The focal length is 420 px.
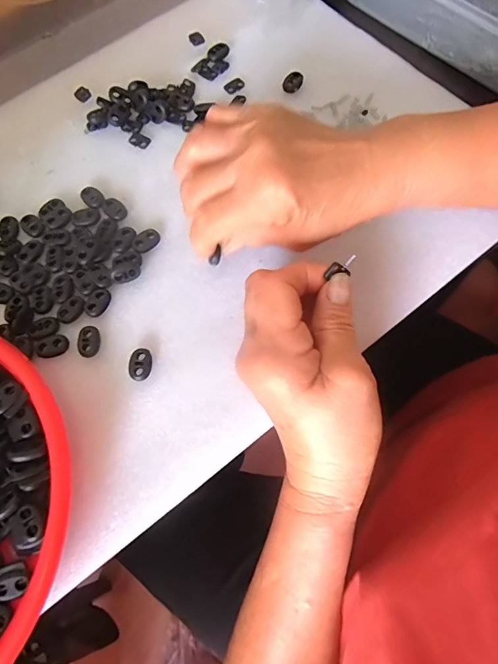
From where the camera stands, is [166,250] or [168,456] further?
[166,250]

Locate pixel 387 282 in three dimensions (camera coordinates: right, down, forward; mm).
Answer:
(98, -35, 300)

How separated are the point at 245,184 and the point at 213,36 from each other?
0.252 m

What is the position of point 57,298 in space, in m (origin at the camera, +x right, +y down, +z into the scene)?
(-0.138, -0.024, 0.307)

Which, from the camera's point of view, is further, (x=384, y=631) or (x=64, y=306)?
(x=64, y=306)

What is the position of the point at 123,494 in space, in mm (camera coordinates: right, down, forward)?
(-77, 99, 260)

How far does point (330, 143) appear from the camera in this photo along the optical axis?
9.40 inches

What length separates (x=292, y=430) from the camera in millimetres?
223

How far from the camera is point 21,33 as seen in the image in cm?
42.5

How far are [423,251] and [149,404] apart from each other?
219mm

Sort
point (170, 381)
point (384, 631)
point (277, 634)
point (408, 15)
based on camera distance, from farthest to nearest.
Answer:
point (408, 15)
point (170, 381)
point (277, 634)
point (384, 631)

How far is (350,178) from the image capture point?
24.0 centimetres

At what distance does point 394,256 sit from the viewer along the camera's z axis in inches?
11.95

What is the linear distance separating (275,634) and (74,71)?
45.6 cm

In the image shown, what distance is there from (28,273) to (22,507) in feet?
0.538

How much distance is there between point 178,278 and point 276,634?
0.750 feet

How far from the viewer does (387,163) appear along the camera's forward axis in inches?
9.61

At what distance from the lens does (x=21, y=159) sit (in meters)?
0.354

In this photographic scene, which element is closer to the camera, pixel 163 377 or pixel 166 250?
pixel 163 377

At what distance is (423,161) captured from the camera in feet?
0.812

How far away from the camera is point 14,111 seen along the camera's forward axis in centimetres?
36.4

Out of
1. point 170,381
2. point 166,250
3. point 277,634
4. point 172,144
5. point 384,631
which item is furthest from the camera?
point 172,144

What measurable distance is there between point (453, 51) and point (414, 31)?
0.048 meters
